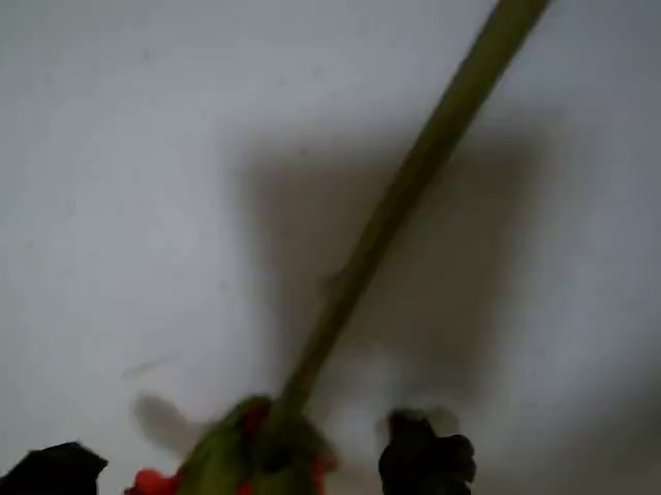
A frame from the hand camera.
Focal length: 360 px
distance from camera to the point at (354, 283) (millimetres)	106
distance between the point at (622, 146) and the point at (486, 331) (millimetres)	58
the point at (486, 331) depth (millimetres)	109
